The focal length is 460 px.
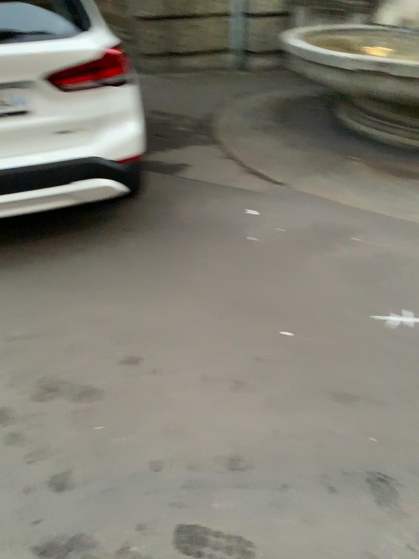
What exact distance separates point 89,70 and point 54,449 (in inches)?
72.7

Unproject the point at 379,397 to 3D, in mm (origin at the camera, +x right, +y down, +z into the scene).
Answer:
(645, 467, 1736)

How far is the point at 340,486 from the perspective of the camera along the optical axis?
4.70 feet

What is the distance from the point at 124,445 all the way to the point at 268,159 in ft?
9.69

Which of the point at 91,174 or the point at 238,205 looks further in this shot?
the point at 238,205

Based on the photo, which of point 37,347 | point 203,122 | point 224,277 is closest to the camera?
point 37,347

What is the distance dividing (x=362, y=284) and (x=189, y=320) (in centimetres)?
92

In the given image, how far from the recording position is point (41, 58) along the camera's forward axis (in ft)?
7.23

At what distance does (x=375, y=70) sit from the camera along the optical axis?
3.37 meters

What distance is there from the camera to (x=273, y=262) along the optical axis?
8.43 feet

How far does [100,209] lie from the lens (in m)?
3.20

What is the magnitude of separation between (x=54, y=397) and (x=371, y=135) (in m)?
3.63

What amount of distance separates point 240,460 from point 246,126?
3.90 meters

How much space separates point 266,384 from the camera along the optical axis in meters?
1.80

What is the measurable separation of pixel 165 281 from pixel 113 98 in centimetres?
106

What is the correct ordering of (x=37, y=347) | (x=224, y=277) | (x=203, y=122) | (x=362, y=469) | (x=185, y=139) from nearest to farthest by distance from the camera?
1. (x=362, y=469)
2. (x=37, y=347)
3. (x=224, y=277)
4. (x=185, y=139)
5. (x=203, y=122)

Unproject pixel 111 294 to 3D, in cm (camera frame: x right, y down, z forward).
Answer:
(-49, 11, 232)

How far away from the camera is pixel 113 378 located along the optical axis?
1.84 metres

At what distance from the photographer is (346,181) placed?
3504 millimetres

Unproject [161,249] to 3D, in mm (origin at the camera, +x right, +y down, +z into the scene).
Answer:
(-277, -144, 2713)

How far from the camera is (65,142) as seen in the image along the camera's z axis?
97.0 inches

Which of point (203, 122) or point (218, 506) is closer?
point (218, 506)
